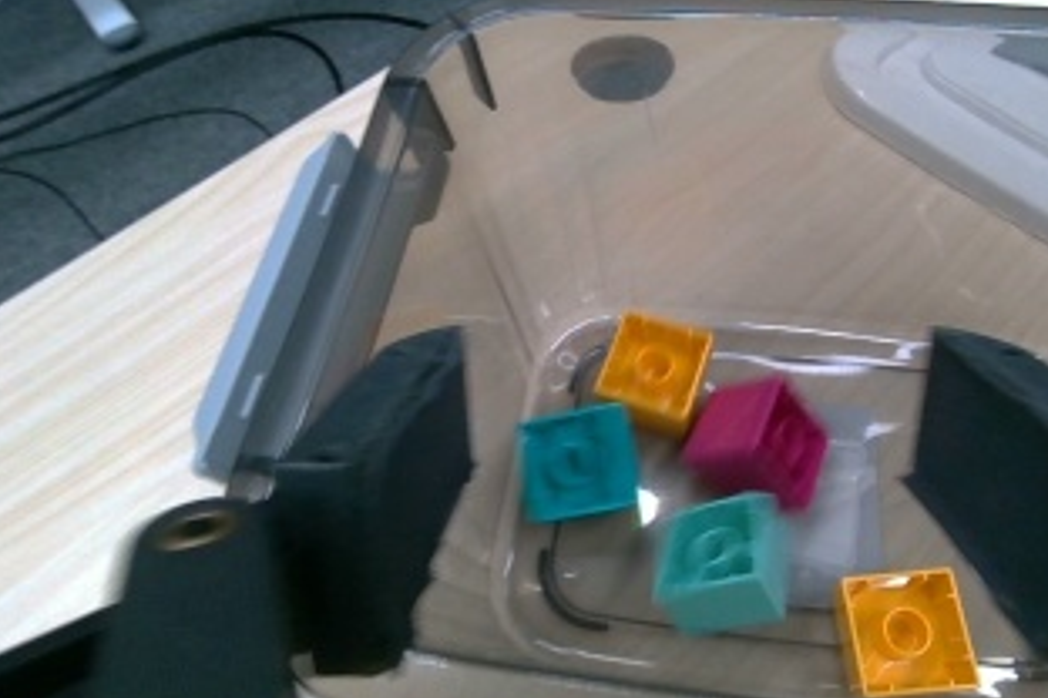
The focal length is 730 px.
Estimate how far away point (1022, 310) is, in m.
0.27
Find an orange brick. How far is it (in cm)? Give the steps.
Position in the image: (653, 370)
Endpoints: (637, 425), (667, 319)
Apparent size = sqrt((667 - 637)^2 + (425 - 319)^2) = 110 px
Actual size ≈ 3.8 cm
Distance from the camera = focal length * actual size / apparent size = 730 * 3.8 / 110 = 25.2 cm
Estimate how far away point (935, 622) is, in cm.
20.4
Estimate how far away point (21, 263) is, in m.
1.11
